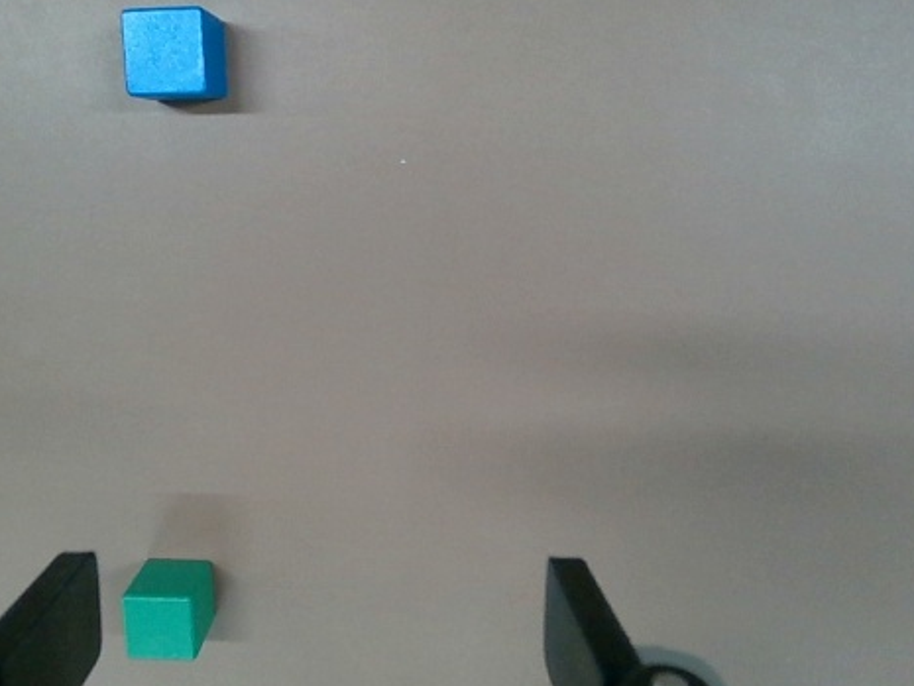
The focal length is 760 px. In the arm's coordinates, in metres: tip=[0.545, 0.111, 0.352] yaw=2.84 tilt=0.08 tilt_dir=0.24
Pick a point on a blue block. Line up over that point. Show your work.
Blue block: at (171, 46)
Where the gripper would land: (396, 305)
Offset right in the picture ~ -0.129 m
Offset up in the picture ~ 0.162 m
Picture right, in the arm's axes = (cos(yaw), sin(yaw)) = (cos(2.84), sin(2.84)) = (-0.955, 0.297)
Picture up, in the arm's axes = (-sin(yaw), cos(yaw)) = (-0.297, -0.955)
Move = offset right * picture right + offset up * picture up = -0.129 * (-0.955, 0.297) + 0.162 * (-0.297, -0.955) = (0.075, -0.193) m
Target = tip + move = (0.545, 0.111) + (0.075, -0.193) = (0.620, -0.082) m
Length of the move = sqrt(0.075**2 + (-0.193)**2) = 0.207 m
Lined up to begin with (within 0.02 m)? 0.207 >= 0.02, so no
